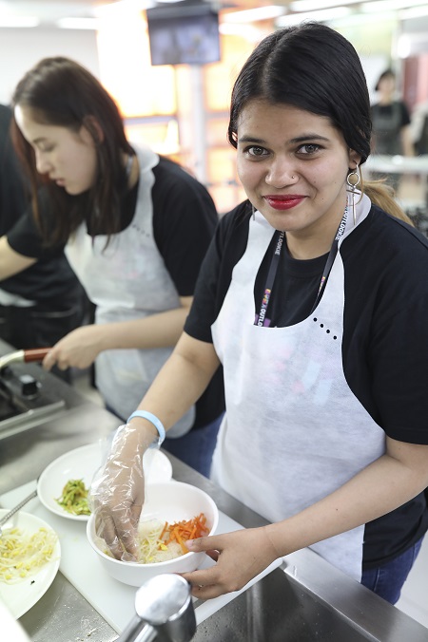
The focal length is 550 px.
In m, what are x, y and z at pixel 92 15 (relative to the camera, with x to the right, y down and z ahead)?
(-1.00, -2.52, 4.57)

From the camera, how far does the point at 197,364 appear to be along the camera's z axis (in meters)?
1.22

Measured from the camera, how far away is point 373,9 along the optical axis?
217 inches

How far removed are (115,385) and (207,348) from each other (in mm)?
644

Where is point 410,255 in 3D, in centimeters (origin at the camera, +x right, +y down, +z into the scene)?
(30, -10, 86)

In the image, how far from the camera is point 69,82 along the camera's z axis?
4.55 feet

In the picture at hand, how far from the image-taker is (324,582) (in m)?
0.94

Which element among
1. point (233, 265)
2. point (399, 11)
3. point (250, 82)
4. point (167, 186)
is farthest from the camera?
point (399, 11)

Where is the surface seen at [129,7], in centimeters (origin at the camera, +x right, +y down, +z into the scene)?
(-62, -233, 410)

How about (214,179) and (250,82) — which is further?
(214,179)

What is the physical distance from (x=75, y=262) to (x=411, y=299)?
45.8 inches

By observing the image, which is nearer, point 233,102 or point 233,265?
point 233,102

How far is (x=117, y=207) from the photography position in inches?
59.7

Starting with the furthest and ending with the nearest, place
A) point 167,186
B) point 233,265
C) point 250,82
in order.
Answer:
point 167,186
point 233,265
point 250,82

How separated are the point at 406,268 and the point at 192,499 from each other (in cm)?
57

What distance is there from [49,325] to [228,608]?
1683mm

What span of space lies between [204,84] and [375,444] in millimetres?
6036

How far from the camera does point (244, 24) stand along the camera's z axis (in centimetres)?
603

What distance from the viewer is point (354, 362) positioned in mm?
896

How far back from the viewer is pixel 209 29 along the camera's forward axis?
3865mm

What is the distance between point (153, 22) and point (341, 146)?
3.57 meters

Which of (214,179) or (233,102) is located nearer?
(233,102)

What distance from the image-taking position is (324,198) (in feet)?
2.80
